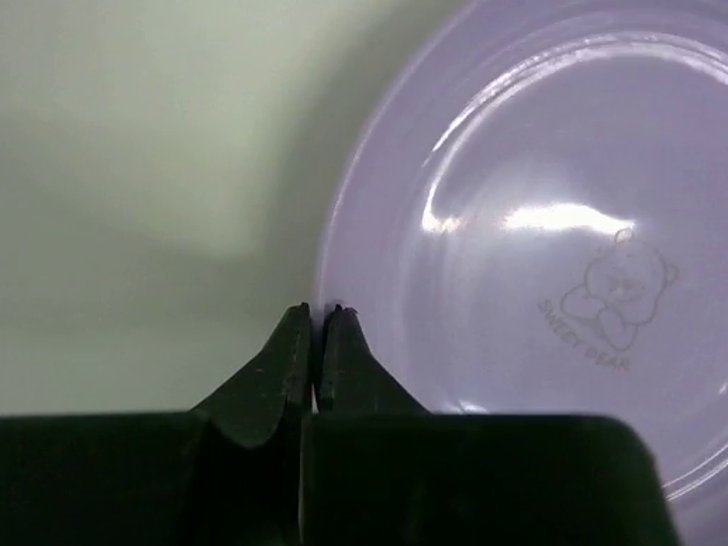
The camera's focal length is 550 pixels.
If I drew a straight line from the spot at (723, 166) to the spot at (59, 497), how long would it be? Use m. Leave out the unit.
0.185
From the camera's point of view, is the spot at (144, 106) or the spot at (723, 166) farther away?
spot at (723, 166)
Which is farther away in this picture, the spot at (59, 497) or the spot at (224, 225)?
spot at (224, 225)
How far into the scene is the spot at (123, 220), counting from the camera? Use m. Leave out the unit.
0.142
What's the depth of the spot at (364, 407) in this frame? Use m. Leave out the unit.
0.083
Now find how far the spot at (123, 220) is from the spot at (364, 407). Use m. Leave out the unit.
0.093
